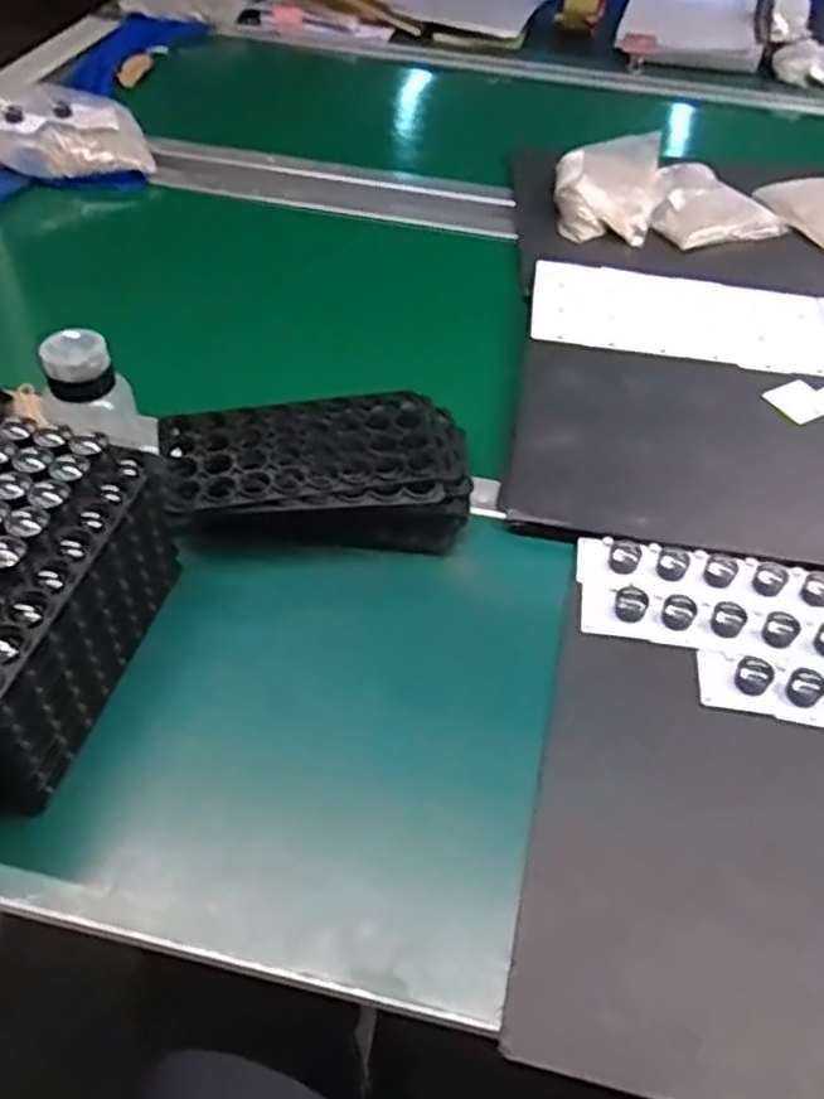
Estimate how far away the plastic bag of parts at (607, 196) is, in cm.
97.0
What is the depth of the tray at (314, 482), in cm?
62.8
